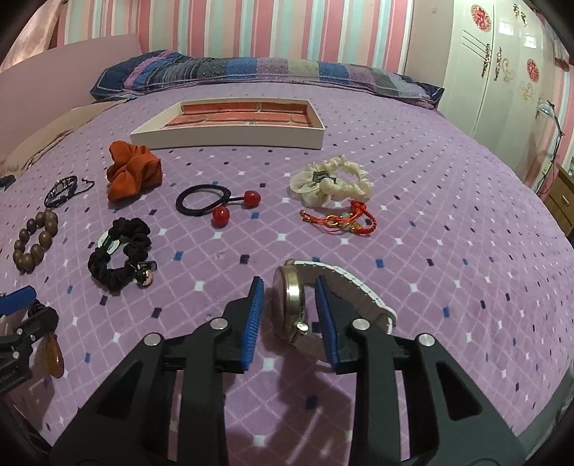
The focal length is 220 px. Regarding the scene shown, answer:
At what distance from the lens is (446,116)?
1.05 m

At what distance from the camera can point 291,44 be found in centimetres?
127.5

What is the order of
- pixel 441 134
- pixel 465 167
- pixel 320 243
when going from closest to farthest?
1. pixel 320 243
2. pixel 465 167
3. pixel 441 134

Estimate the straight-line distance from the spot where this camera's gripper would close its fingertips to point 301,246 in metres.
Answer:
0.05

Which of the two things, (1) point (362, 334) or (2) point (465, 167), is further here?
(2) point (465, 167)

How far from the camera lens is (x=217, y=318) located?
78 mm

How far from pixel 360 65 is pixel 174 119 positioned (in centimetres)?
165.0

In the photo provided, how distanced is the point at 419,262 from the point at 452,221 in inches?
4.29

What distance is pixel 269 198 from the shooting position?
0.22 m

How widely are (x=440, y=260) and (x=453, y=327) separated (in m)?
0.07

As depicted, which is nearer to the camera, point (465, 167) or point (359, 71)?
point (465, 167)

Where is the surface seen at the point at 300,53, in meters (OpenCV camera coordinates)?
(0.110, -1.358, 1.327)

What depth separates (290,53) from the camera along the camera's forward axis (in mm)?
1327

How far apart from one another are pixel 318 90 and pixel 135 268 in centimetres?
96.8

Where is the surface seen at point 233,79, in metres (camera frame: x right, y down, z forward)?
(-0.270, -0.763, 0.934)

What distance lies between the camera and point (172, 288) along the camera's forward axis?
0.454ft

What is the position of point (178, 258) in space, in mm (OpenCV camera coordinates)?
(-84, 24, 157)

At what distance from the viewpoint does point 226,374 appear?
0.11 metres

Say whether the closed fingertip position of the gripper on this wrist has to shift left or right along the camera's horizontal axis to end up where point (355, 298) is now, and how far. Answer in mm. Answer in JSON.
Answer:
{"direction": "right", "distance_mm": 44}

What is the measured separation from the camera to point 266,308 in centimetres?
13.8

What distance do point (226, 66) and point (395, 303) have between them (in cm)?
126.9

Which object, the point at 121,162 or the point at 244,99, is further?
the point at 244,99

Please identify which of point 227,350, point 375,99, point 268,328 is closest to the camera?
point 227,350

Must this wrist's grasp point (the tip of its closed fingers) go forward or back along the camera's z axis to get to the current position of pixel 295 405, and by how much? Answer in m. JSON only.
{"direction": "back", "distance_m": 0.033}

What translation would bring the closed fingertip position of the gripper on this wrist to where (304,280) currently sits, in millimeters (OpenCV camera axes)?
(11, -2, 14)

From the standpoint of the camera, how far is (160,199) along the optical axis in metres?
0.21

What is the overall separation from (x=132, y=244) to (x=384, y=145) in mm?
435
